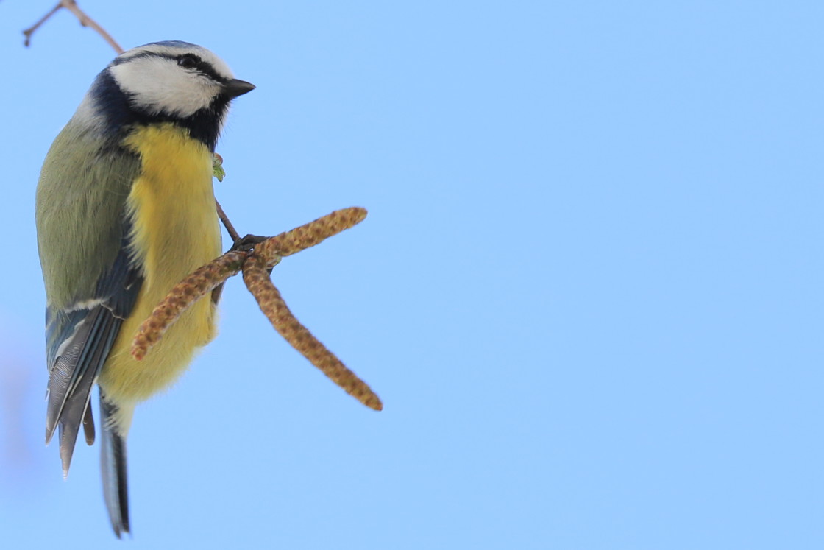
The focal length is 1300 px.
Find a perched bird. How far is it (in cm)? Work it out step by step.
Location: (127, 239)
Edge pixels: (115, 531), (164, 46)
Size in the image = √((164 - 115)² + (531 - 46)²) = 487 px
True size ≈ 11.0 cm
Distance from the camera = focal length × true size / size in the image = 1300 × 11.0 / 487 = 29.4 cm
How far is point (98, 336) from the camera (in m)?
0.289
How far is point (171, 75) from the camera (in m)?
0.300
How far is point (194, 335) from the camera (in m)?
0.305
